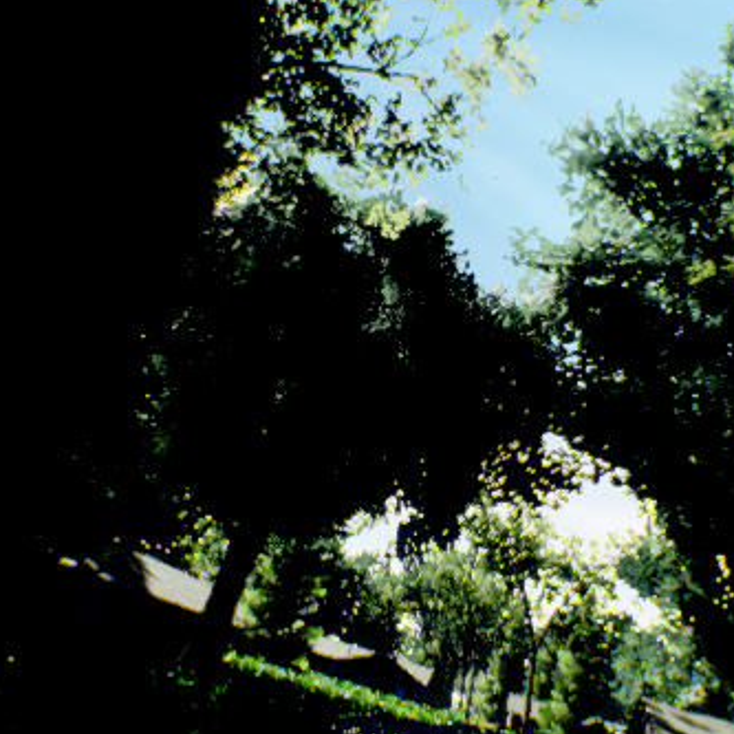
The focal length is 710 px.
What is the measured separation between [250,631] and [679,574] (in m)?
40.1

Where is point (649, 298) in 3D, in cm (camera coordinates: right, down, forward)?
(1245, -307, 3007)

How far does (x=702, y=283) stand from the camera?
97.8ft

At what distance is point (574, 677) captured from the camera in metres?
67.4

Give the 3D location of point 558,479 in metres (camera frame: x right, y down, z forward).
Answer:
(9.39, 5.34, 33.79)

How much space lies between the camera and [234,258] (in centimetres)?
3467

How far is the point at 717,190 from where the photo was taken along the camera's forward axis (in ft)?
100

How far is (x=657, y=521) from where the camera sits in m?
40.8

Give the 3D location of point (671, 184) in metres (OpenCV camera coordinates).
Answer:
(13.21, -7.96, 29.36)

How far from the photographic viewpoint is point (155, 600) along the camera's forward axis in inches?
1599

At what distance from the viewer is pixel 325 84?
480 inches

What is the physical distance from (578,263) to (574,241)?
11.6 feet

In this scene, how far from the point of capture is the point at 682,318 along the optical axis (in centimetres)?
2817

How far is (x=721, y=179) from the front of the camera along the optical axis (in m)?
29.2
